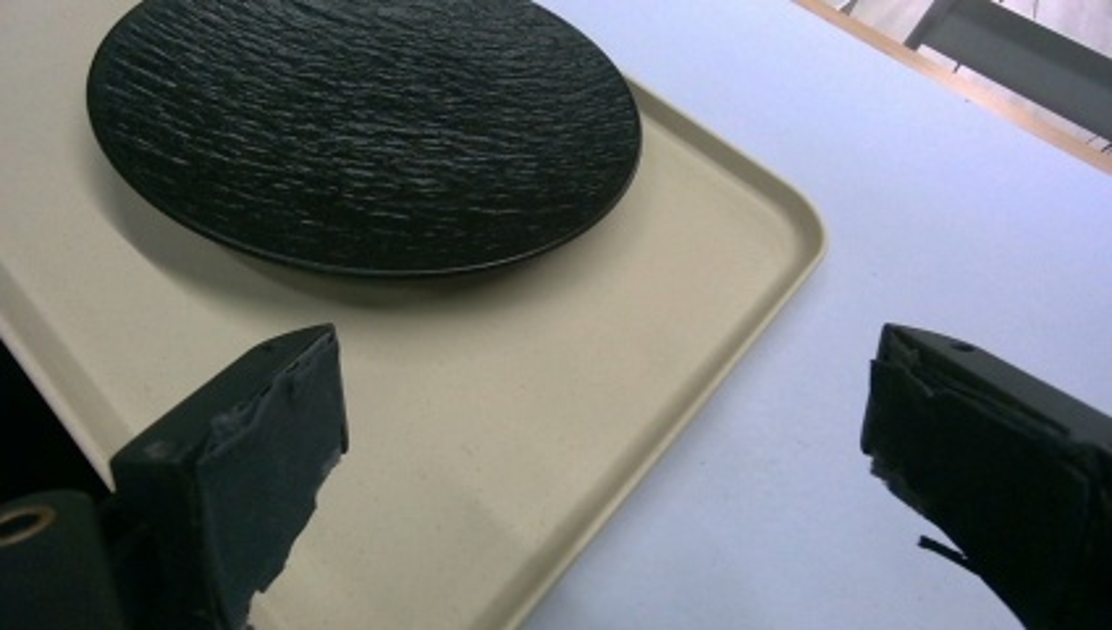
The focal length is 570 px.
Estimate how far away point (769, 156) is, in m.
0.30
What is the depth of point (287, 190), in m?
0.20
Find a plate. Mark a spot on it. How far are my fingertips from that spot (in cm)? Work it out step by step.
Where the fingertips would meet: pixel (599, 358), depth ≈ 11.2 cm
Plate: pixel (365, 129), depth ≈ 23.1 cm
Ahead = object depth - fingertip depth = 23.1 - 11.2 = 11.9 cm
Right of the fingertips ≈ -8.5 cm
Down from the fingertips ≈ -8.4 cm
Distance = √(ahead² + right² + down²) = √(11.9² + (-8.5)² + (-8.4)²) = 16.9 cm
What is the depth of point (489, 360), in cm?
19.0
